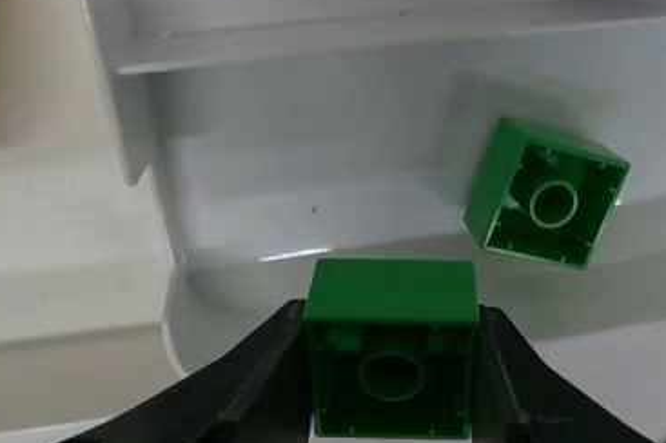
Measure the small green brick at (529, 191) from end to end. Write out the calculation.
Actual size ≈ 3.6 cm
Endpoints: (478, 177), (608, 215)
Size in pixels = √((608 − 478)² + (215 − 177)²) = 135 px
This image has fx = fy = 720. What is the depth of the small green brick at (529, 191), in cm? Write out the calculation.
Distance from the camera = focal length × actual size ÷ size in pixels = 720 × 3.6 ÷ 135 = 19.2 cm
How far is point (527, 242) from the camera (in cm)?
19.0
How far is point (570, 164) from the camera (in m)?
0.187
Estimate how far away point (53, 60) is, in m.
0.168
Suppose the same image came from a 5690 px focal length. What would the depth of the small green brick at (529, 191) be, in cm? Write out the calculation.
Distance from the camera = focal length × actual size ÷ size in pixels = 5690 × 3.6 ÷ 135 = 151.7 cm
